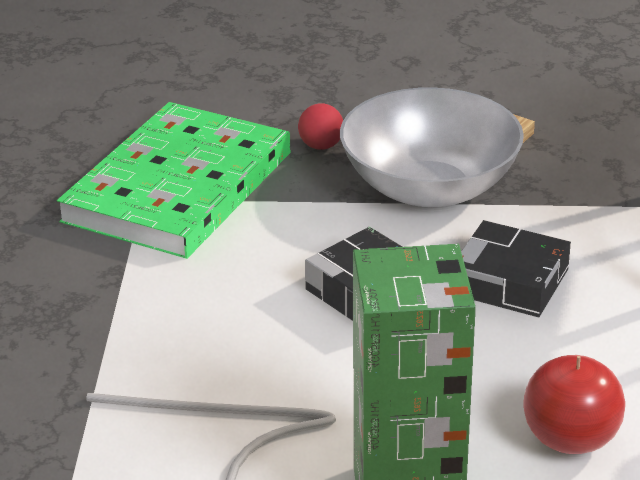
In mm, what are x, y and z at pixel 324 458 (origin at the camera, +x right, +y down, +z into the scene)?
(3, 157, 1156)

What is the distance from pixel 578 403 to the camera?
1115 millimetres

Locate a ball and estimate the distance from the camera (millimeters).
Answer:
[320,126], 1476 millimeters

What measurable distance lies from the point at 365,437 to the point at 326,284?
0.894ft

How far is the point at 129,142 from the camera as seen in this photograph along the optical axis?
1.476m

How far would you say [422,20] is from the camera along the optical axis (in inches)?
67.66

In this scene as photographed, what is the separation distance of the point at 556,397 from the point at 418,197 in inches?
12.07

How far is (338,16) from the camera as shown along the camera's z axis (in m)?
1.729

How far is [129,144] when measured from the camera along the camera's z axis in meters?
1.473

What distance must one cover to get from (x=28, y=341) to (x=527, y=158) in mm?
498

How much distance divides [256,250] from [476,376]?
243mm

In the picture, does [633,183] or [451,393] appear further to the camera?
[633,183]

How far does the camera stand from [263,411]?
46.90 inches

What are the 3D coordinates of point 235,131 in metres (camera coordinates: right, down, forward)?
(-0.078, -0.100, 1.489)

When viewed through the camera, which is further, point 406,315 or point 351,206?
point 351,206

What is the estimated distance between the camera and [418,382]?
3.337 ft

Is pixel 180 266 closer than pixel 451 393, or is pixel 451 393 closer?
pixel 451 393

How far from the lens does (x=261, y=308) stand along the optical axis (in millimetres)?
1303
